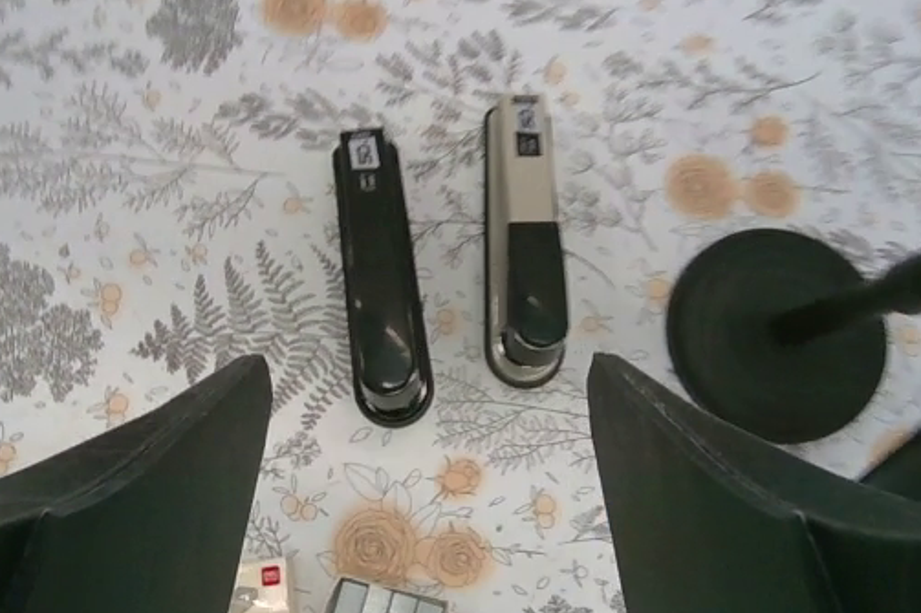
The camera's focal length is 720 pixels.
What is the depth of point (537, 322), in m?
0.329
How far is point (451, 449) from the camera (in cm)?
37.1
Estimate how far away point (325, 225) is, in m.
0.399
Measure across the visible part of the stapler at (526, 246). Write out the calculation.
Actual span: about 15.2 cm
Endpoints: (525, 95), (527, 386)
Apparent span = sqrt((527 - 525)^2 + (386 - 95)^2) = 291 px
